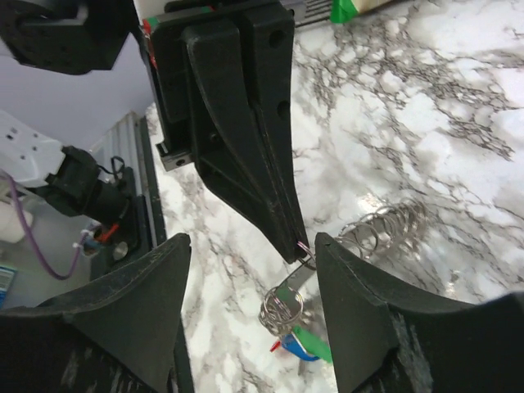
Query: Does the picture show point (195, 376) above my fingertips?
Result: no
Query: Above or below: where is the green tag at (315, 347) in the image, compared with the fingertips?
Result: below
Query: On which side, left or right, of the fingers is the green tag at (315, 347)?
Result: right
